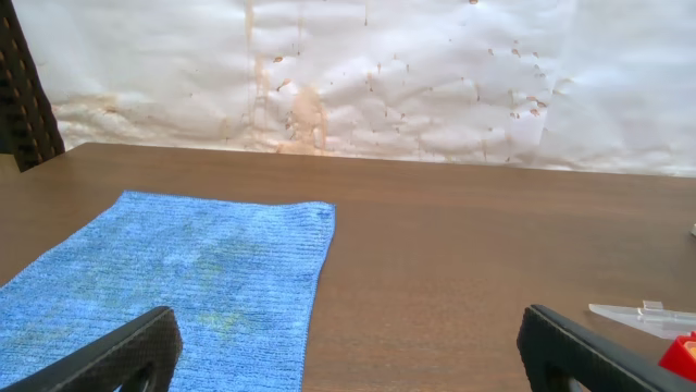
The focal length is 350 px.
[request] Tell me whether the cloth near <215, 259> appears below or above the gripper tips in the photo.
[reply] Above
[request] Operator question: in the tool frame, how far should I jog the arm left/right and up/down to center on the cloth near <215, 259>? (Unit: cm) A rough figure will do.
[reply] Left: 15 cm; down: 15 cm
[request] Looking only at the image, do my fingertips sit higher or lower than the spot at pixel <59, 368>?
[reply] Higher
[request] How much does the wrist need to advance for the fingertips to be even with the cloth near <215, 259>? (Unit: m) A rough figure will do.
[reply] About 0.22 m
